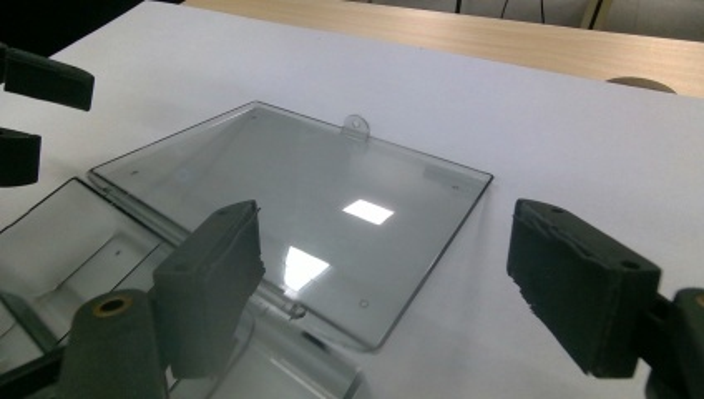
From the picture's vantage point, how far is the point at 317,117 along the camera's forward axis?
256 millimetres

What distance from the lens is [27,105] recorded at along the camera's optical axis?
340 millimetres

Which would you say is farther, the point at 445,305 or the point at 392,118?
the point at 392,118

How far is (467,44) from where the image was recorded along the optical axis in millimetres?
324

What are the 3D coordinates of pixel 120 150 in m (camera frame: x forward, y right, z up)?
(0.269, -0.173, 0.036)

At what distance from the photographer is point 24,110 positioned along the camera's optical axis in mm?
334

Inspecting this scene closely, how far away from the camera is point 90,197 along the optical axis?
0.194 m

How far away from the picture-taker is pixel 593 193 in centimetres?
18.2

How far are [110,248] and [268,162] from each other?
10.4 cm

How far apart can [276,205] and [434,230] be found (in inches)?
3.56

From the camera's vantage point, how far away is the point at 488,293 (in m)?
0.159

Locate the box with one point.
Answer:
[75,240]

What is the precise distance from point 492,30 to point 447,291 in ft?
0.898

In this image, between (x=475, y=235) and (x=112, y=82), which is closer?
(x=475, y=235)

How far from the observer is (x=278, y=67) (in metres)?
0.307

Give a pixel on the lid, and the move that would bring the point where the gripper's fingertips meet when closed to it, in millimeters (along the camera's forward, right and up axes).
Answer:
(291, 192), offset (103, -44, 11)

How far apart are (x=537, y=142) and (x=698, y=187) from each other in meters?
0.075

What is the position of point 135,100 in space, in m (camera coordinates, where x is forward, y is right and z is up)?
(0.312, -0.188, 0.086)

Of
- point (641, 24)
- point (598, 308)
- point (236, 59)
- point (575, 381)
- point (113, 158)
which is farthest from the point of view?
point (641, 24)
